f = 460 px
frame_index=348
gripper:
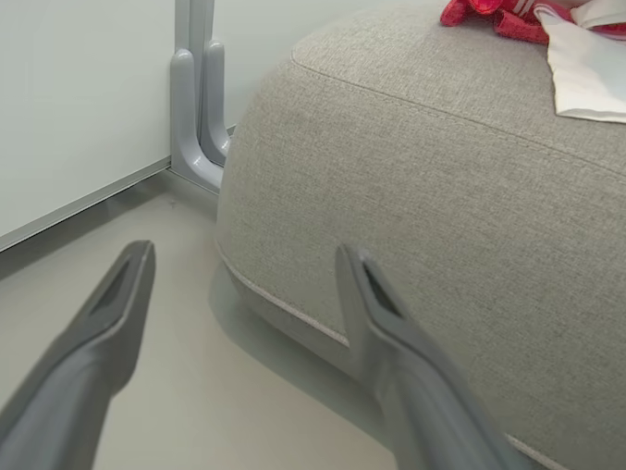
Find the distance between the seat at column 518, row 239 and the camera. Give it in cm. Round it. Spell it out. Thirty-one centimetres.
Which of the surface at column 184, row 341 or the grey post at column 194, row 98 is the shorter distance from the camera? The surface at column 184, row 341.
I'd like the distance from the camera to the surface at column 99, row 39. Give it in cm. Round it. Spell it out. Forty-seven centimetres.
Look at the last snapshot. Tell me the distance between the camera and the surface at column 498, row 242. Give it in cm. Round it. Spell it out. Thirty-one centimetres.
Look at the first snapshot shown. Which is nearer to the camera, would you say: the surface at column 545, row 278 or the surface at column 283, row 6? The surface at column 545, row 278.
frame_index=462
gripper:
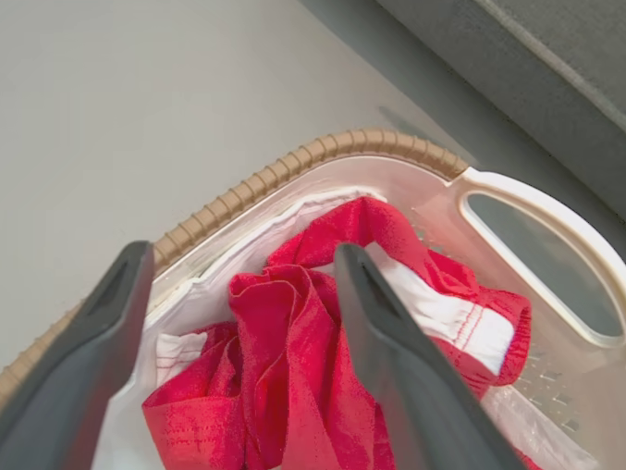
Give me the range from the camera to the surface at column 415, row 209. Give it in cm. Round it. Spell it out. Twenty-four centimetres.
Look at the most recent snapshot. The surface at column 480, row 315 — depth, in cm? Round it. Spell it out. Nineteen centimetres.
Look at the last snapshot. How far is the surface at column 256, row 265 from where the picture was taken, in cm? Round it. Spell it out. Twenty-two centimetres.
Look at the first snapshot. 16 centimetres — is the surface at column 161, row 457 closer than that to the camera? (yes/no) No.
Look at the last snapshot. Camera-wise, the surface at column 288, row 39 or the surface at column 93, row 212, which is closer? The surface at column 93, row 212.
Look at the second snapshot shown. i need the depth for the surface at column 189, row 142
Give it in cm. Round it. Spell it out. Thirty-four centimetres.
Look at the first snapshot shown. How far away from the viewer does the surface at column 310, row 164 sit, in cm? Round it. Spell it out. Thirty-six centimetres.
